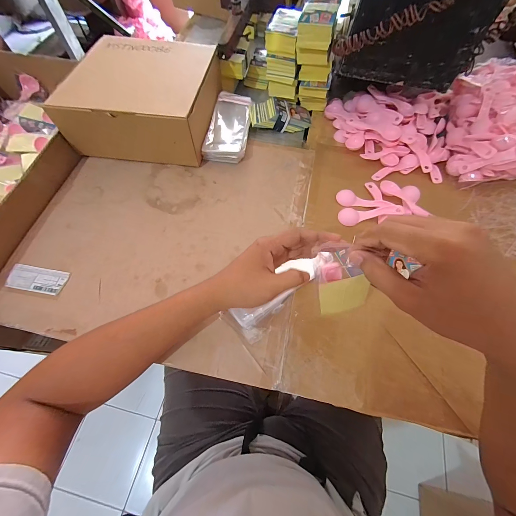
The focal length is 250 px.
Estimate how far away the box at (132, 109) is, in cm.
50.0
